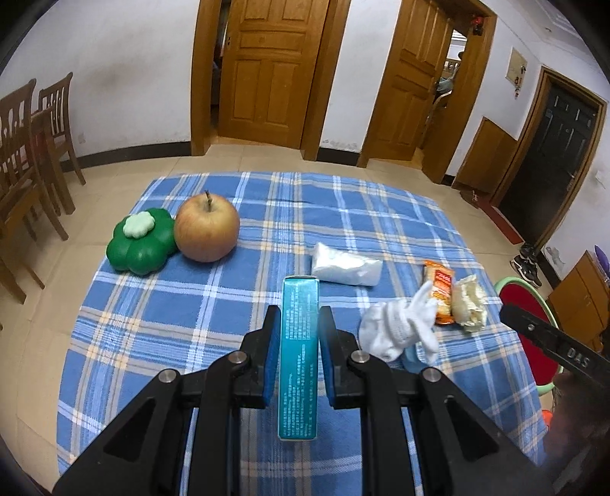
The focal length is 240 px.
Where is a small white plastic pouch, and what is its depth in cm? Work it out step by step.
Position in the image: (345, 265)
Edges: (311, 259), (379, 279)
Size in the image = sqrt((379 - 311)**2 + (279 - 259)**2) = 71 px
Physical size ~ 7.3 cm
Distance from the camera = focal length * physical size / size in the image = 240 * 7.3 / 71 = 24.7 cm
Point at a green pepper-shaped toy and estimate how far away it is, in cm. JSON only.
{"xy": [141, 240], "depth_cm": 19.9}
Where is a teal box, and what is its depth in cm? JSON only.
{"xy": [299, 355], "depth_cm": 10.6}
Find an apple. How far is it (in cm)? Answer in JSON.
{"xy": [206, 227], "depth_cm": 19.7}
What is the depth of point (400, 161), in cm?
220.2
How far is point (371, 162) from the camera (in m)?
1.992
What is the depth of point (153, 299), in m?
0.187
